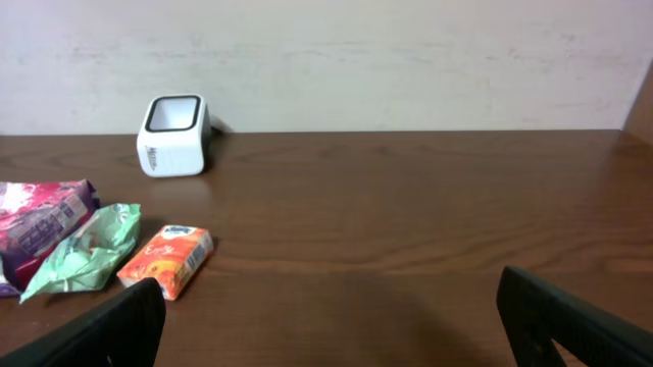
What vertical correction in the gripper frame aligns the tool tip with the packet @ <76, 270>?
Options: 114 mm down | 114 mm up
114 mm down
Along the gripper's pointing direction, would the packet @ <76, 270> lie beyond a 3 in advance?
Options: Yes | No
Yes
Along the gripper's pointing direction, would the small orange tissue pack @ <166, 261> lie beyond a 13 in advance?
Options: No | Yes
No
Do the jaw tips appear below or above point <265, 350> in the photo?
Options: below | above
above
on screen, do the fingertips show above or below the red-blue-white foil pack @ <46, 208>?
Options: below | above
below
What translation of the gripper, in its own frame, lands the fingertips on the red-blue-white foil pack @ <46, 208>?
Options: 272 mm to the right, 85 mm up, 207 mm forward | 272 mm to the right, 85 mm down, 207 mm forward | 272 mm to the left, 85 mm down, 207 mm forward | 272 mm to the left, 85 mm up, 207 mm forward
272 mm to the left, 85 mm down, 207 mm forward
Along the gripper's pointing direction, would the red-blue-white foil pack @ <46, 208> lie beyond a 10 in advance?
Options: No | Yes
No
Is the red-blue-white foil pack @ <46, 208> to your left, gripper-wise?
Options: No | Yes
Yes
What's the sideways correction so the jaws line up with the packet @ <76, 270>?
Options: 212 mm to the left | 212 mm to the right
212 mm to the left
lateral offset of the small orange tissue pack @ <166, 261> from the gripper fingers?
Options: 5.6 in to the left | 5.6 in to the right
5.6 in to the left
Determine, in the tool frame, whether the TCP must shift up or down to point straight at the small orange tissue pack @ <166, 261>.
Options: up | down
down
